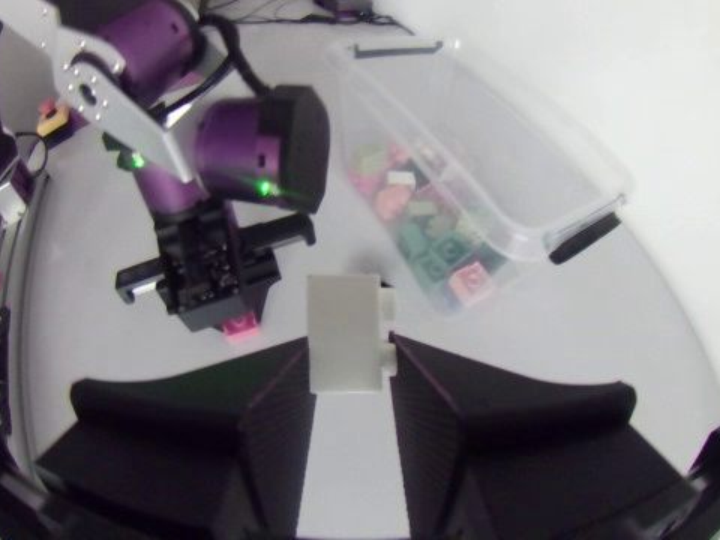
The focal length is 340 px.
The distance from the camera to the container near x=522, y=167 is 33.8 centimetres.
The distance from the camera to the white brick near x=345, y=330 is 10.2 centimetres.
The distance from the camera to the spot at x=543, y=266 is 38.3 centimetres.
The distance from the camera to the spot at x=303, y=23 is 76.9 centimetres.
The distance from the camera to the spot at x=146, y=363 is 28.2 centimetres.
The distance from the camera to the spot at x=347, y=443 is 26.7 centimetres.
